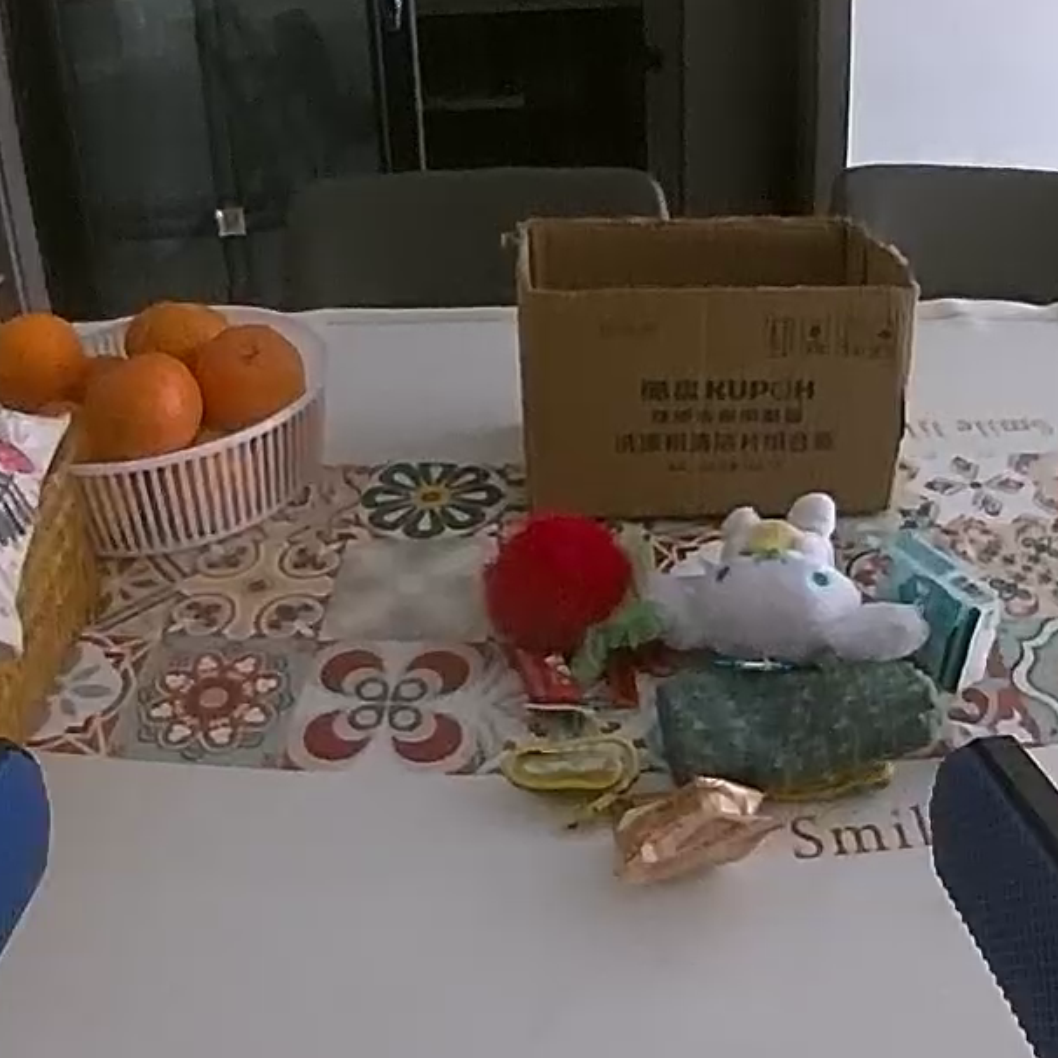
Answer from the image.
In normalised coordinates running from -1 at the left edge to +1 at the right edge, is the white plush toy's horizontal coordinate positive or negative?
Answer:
positive
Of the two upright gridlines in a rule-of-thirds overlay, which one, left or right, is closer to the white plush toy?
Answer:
right
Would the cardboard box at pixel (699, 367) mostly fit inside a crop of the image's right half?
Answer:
yes
